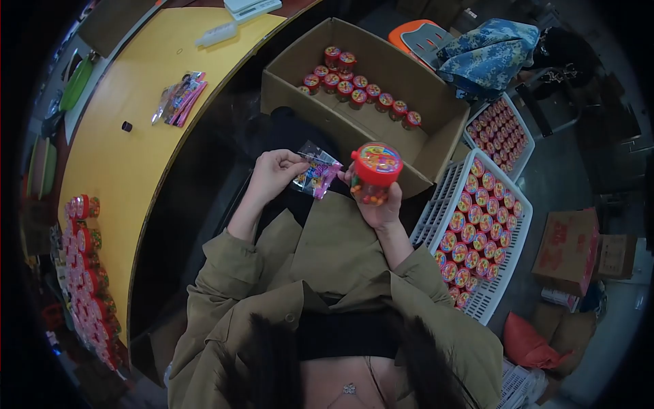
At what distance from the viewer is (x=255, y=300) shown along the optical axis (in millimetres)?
193

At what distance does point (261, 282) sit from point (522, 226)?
92.1 cm

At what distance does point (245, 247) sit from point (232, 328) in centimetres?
17.4

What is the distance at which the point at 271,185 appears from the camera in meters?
0.32

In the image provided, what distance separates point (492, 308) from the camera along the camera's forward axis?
0.55 metres

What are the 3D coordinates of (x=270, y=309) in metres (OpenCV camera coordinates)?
(-0.072, 0.107, 0.185)

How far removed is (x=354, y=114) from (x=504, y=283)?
0.93 meters

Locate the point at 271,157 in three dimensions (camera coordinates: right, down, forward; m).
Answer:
(-0.115, -0.077, 0.326)

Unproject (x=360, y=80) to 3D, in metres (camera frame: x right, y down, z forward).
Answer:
(0.083, -0.527, 0.783)

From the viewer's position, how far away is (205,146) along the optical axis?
685 millimetres

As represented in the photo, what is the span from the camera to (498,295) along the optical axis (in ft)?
1.83

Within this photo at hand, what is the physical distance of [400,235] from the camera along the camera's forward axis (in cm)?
36.5

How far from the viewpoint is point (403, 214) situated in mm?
902

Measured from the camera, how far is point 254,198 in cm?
31.6

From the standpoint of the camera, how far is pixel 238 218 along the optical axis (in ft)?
1.03

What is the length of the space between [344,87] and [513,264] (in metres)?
0.98
